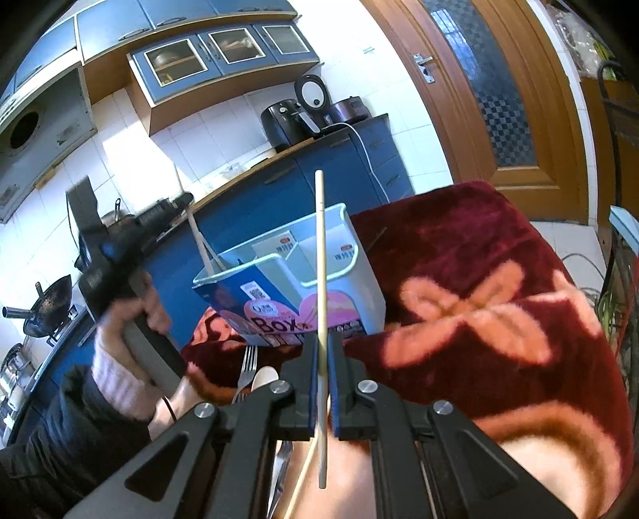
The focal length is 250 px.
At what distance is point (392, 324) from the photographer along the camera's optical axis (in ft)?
0.808

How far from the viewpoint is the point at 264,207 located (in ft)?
2.722

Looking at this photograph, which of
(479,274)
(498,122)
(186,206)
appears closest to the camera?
(479,274)

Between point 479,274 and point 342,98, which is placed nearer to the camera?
point 479,274

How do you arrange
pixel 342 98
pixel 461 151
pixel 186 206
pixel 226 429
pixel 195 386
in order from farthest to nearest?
pixel 342 98, pixel 461 151, pixel 195 386, pixel 186 206, pixel 226 429

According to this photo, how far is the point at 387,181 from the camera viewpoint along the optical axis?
4.166 ft

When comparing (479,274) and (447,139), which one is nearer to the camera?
(479,274)

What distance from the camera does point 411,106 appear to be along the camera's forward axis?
1.067m

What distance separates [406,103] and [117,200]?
1.455 m

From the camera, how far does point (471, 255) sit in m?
0.235

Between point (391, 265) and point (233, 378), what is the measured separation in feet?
0.778

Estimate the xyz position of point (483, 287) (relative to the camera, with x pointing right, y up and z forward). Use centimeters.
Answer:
(16.3, -1.0, 20.7)

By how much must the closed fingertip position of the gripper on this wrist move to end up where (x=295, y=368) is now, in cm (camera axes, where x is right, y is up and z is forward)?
(-1.1, 0.0, -3.7)

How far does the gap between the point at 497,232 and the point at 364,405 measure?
27.3 cm

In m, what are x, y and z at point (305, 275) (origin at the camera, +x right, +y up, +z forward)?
(-0.015, 0.002, 0.250)

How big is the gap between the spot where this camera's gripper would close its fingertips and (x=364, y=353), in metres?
0.094

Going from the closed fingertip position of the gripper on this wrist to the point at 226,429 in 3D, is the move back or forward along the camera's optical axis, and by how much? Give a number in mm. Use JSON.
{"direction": "back", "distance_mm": 67}

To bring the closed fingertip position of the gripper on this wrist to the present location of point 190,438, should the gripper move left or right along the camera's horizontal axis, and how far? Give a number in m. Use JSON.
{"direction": "left", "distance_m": 0.038}

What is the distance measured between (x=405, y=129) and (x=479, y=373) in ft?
4.845

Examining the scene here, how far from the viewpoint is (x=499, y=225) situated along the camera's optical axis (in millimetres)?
239

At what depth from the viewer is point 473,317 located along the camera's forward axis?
173mm

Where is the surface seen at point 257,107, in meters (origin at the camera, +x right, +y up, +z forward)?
(-0.390, 1.054, 1.222)

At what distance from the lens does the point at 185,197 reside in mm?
253

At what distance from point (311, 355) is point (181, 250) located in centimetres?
71.2

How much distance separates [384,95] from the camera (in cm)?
111.0

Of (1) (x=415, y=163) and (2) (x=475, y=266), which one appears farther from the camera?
(1) (x=415, y=163)

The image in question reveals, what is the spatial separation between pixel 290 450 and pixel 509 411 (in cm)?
15.9
